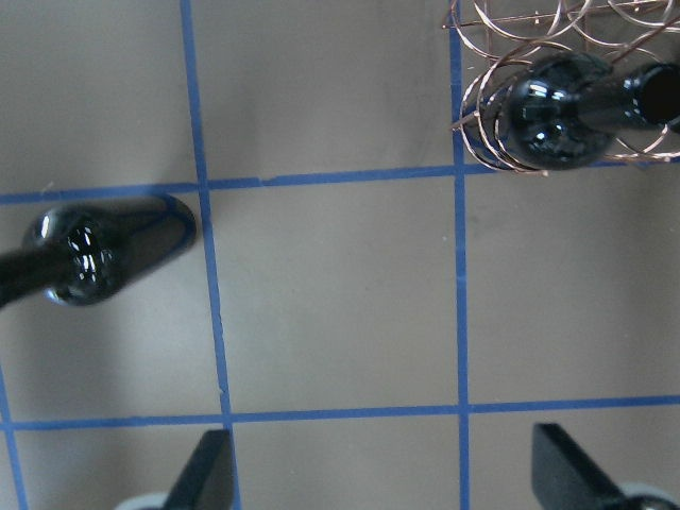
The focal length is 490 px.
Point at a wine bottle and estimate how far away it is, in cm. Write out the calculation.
Position in the image: (83, 250)
Endpoints: (91, 203), (101, 300)
Apparent size = √((101 - 91)² + (300 - 203)²) = 98 px
True size ≈ 6.7 cm
Depth = focal length · true size / apparent size = 490 · 6.7 / 98 = 33.5 cm
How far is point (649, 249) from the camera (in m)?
0.47
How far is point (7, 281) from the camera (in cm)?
25.6
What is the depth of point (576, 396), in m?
0.50
